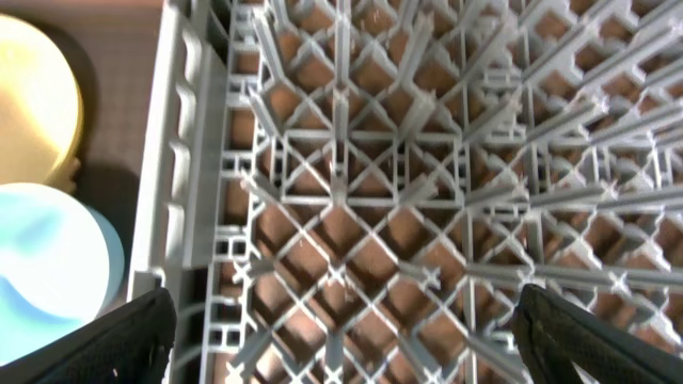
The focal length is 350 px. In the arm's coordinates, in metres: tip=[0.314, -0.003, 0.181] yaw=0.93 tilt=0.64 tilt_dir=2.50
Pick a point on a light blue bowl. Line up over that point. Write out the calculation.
Light blue bowl: pixel (60, 243)
Spot straight below the gripper: (339, 281)
Error right in the image ≈ -0.230 m
Error up in the image ≈ 0.029 m
Image right, in the arm's axes = (cos(yaw), sin(yaw)) = (cos(0.93), sin(0.93)) = (0.598, 0.802)
Image up, in the arm's axes = (-sin(yaw), cos(yaw)) = (-0.802, 0.598)
Move = error right × image right + error up × image up = -0.230 × (0.598, 0.802) + 0.029 × (-0.802, 0.598) = (-0.161, -0.167) m
Goal = tip + move = (0.314, -0.003) + (-0.161, -0.167) = (0.153, -0.170) m
Length of the move = √((-0.161)² + (-0.167)²) = 0.232 m
Lined up before the move (within 0.02 m)? 0.232 ≥ 0.02, so no
